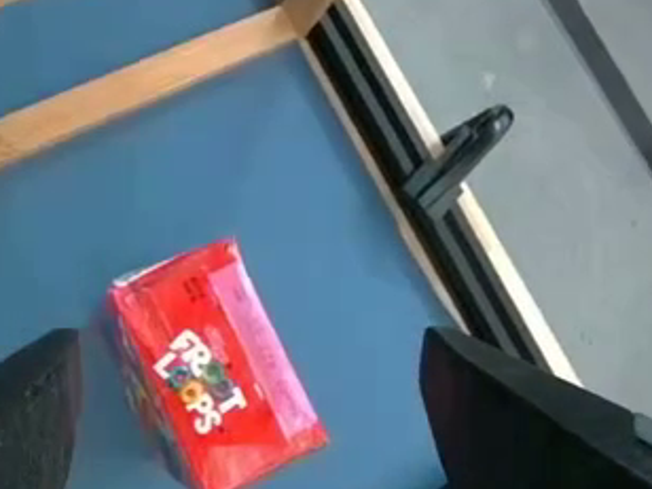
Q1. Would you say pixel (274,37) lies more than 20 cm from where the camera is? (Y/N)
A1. Y

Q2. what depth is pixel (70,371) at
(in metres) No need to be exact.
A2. ~0.09 m

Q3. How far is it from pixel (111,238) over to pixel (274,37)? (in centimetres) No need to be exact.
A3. ~14 cm

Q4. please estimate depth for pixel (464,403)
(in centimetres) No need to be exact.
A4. ~10 cm

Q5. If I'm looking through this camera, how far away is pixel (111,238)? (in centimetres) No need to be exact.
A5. ~32 cm

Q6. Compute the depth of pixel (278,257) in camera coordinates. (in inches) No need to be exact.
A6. ~14 in

